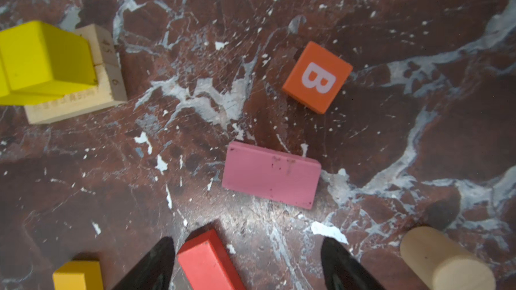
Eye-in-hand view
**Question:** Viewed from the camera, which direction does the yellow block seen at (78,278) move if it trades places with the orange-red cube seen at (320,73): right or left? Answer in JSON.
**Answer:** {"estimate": "right"}

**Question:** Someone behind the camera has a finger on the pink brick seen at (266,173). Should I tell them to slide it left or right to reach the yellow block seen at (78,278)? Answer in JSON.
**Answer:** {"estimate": "left"}

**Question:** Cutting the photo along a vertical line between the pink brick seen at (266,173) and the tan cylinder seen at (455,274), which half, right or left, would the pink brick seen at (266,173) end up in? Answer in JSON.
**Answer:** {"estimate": "left"}

